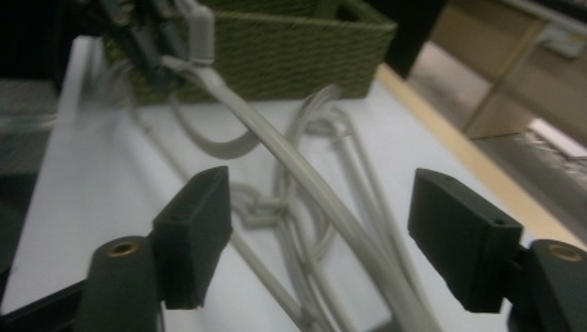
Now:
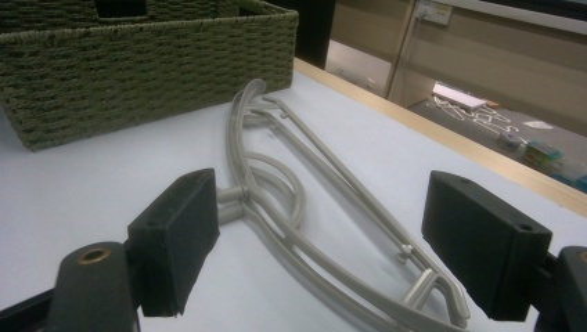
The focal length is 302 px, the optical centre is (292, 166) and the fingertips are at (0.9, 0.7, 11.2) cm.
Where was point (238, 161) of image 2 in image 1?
[287, 169]
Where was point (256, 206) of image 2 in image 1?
[289, 222]
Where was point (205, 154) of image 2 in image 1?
[259, 150]
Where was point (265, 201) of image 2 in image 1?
[298, 219]
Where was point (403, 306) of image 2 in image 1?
out of view
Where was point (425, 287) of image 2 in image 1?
out of view
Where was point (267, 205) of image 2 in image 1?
[299, 224]
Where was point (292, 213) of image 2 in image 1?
[320, 241]
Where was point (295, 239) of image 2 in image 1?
[312, 269]
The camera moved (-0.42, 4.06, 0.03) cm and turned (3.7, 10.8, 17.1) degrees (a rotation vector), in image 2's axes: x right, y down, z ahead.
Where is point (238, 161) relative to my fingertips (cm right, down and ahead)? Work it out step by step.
Match in image 1: (287, 169)
Lens distortion: small
Without the rotation = (287, 169) rotated by (-3.7, -10.8, -17.1) degrees = (234, 199)
Shift in y = 199 - 161 = 38 px
Pixels from centre = 199 - 166 = 33 px
Depth = (focal length × move down - pixels from centre × move ahead) / shift = (302 × 4.06 - 33 × 0.03) / 38 = (1226.12 - 0.99) / 38 = 1225.13 / 38 = 32.2 cm
Right of the camera = (x - centre x) × depth / focal length = (238 - 292) × 32.2 / 302 = -5.8 cm
Down from the camera = (y - centre y) × depth / focal length = (161 - 166) × 32.2 / 302 = -0.5 cm
From the fingertips = (right, down, depth) - fingertips = (-5.8, -0.5, 32.2) - (0.9, 0.7, 11.2) = (-6.7, -1.2, 21.0) cm
Between the fingers? no
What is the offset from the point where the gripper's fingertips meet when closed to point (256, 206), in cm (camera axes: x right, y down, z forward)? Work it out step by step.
Match in image 1: (289, 222)
Lens distortion: small
Without the rotation = (289, 222) rotated by (-3.7, -10.8, -17.1) degrees = (252, 250)
Shift in y = 250 - 206 = 44 px
Pixels from centre = 250 - 166 = 84 px
Depth = (focal length × move down - pixels from centre × move ahead) / shift = (302 × 4.06 - 84 × 0.03) / 44 = (1226.12 - 2.52) / 44 = 1223.6 / 44 = 27.8 cm
Right of the camera = (x - centre x) × depth / focal length = (256 - 292) × 27.8 / 302 = -3.3 cm
Down from the camera = (y - centre y) × depth / focal length = (206 - 166) × 27.8 / 302 = 3.7 cm
From the fingertips = (right, down, depth) - fingertips = (-3.3, 3.7, 27.8) - (0.9, 0.7, 11.2) = (-4.2, 3.0, 16.6) cm
Between the fingers? no
